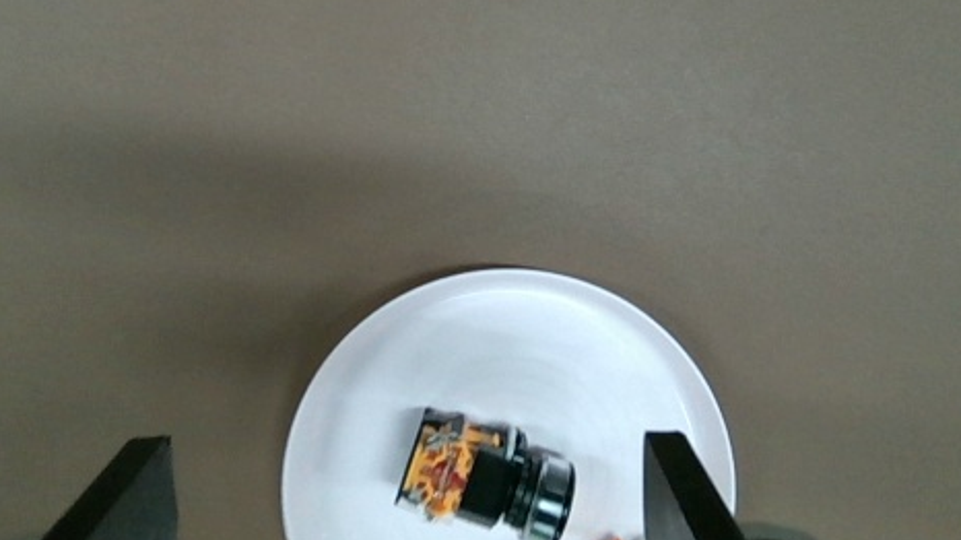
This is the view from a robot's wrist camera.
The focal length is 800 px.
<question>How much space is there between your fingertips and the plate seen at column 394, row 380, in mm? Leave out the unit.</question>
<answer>175</answer>
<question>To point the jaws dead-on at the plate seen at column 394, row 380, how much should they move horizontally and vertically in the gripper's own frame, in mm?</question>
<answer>15 left and 53 down</answer>
